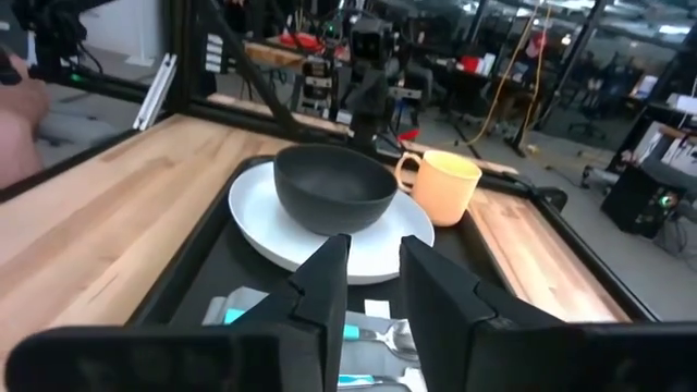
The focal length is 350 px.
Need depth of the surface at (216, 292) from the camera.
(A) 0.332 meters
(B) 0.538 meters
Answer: (A) 0.332 meters
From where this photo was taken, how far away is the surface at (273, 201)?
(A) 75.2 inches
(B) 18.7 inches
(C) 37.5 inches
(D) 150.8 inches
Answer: (B) 18.7 inches
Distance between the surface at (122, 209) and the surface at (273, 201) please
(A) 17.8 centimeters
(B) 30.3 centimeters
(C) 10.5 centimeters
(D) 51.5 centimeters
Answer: (A) 17.8 centimeters
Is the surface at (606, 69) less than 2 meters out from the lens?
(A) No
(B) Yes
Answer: (A) No
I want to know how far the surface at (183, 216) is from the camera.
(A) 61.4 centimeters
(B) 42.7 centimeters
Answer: (B) 42.7 centimeters
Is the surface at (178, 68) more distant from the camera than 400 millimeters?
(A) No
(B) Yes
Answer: (B) Yes
